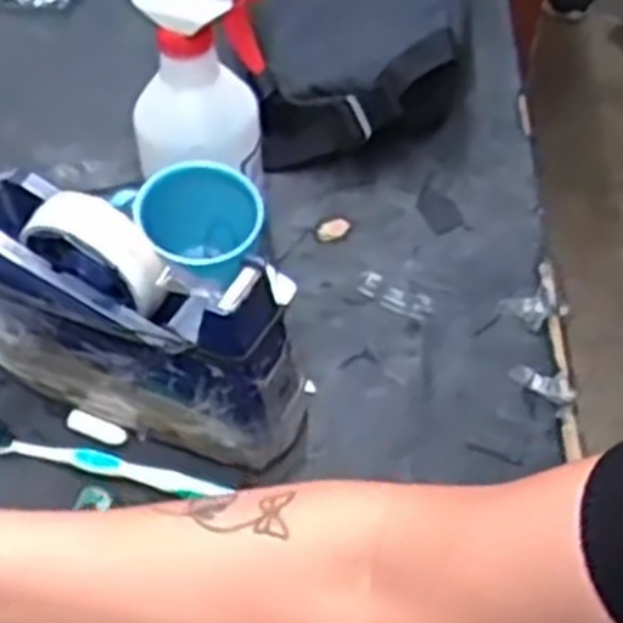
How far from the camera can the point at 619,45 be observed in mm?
2202

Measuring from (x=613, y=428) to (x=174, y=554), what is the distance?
136.5 centimetres

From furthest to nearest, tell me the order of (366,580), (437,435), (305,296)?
(305,296) > (437,435) > (366,580)

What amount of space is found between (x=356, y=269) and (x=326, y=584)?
1.095ft

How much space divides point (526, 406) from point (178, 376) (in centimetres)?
20.9

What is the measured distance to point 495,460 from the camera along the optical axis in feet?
1.919

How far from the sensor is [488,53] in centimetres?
82.0

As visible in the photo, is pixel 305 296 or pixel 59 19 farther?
pixel 59 19

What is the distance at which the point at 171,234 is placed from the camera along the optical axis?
655 mm

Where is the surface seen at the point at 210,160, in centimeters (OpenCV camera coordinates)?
(-6.2, -9.1, 63.0)

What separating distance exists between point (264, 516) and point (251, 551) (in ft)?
0.050

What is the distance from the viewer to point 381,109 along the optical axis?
0.710m

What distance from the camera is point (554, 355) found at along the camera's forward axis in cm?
64.2

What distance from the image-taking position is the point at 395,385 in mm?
621

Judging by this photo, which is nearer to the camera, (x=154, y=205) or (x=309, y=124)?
(x=154, y=205)

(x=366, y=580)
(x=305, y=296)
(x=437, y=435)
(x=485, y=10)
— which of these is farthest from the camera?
(x=485, y=10)

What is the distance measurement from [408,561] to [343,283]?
32.6 centimetres

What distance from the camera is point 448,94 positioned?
0.748m

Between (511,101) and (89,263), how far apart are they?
37.6 cm

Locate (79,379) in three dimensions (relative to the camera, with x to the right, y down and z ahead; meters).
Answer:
(-0.135, 0.040, 0.586)

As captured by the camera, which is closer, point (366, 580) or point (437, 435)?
point (366, 580)

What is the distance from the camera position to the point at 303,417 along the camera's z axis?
0.601 meters

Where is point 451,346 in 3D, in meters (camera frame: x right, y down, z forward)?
(0.087, 0.023, 0.642)
